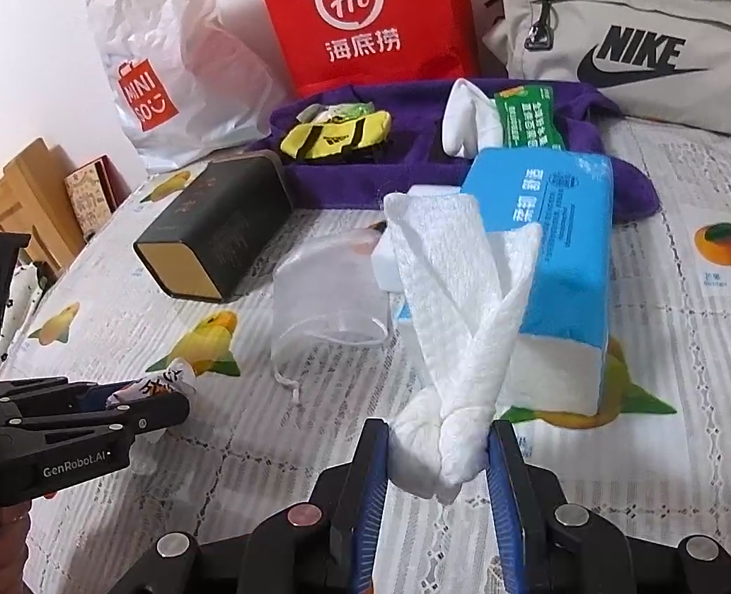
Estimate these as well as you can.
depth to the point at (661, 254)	232 millimetres
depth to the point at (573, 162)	226 millimetres
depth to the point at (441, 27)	415 millimetres
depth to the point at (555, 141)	294 millimetres
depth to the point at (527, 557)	63 millimetres
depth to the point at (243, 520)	192 millimetres
